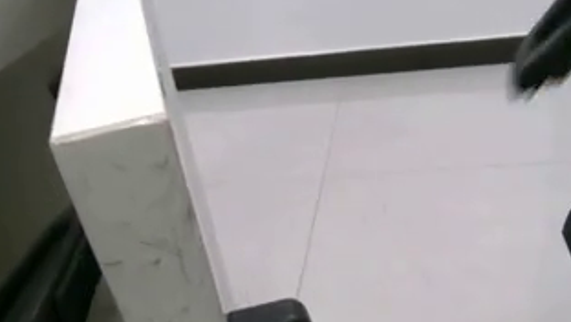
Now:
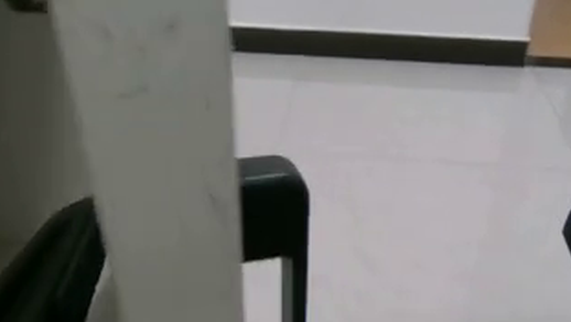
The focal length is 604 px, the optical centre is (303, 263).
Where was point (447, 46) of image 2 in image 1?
[486, 47]
